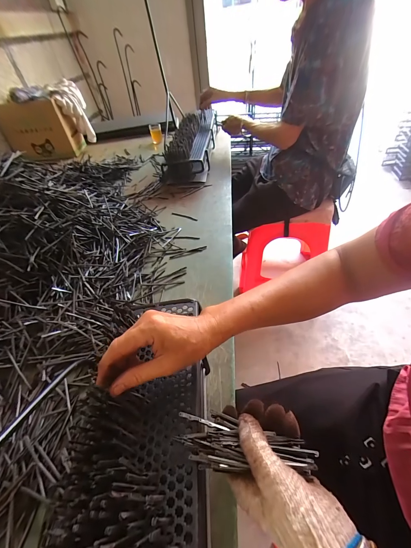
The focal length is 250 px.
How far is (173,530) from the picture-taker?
219 mm

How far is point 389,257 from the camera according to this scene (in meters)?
0.263

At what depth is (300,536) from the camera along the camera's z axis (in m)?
0.185

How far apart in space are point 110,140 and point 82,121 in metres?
0.160

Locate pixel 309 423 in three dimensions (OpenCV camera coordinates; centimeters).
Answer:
(15.5, 22.3, 36.6)

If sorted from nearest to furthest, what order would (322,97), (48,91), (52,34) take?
(322,97) → (48,91) → (52,34)

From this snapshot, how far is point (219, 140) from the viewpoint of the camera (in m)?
1.293

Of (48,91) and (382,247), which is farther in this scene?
(48,91)

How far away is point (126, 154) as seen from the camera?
1202 mm

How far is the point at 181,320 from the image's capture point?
0.274 m

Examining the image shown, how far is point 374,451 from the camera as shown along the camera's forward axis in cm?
31.7

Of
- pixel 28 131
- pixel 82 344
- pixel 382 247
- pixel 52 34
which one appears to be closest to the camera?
pixel 382 247

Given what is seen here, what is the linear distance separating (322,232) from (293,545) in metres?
0.972

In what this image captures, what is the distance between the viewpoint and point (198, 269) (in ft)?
1.879

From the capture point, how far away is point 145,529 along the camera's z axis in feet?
0.719

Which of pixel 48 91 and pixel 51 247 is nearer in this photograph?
pixel 51 247

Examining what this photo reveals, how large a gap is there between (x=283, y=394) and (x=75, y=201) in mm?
636

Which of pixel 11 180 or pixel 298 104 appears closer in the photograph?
pixel 11 180

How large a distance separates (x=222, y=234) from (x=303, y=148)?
16.11 inches

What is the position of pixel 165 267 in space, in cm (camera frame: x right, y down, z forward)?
(-9.5, -1.6, 58.6)

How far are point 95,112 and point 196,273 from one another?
6.999ft

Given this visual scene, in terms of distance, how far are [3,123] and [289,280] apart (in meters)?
1.482

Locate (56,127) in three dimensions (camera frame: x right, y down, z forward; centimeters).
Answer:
(-70.3, -69.1, 115.9)
